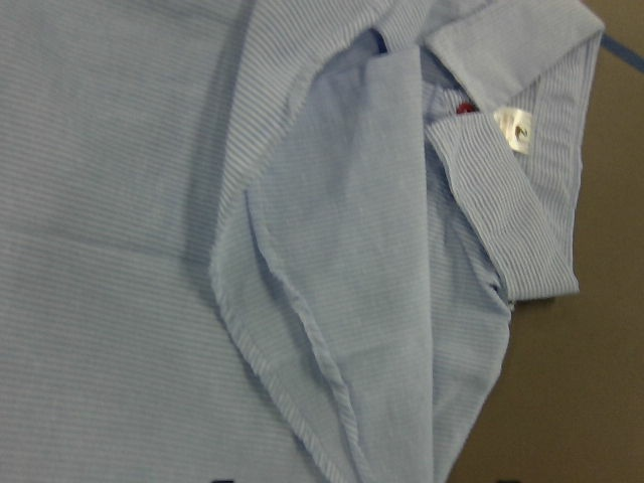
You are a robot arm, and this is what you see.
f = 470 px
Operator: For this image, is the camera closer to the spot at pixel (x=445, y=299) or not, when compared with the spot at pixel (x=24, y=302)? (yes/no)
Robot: no
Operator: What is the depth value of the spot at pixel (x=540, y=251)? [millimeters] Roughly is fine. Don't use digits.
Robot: two hundred fifty millimetres
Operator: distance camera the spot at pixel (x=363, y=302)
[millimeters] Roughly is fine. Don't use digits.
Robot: two hundred fifteen millimetres
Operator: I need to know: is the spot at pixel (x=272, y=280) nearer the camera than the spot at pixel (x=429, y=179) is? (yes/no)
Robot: yes
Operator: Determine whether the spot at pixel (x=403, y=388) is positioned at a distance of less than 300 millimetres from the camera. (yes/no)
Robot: yes
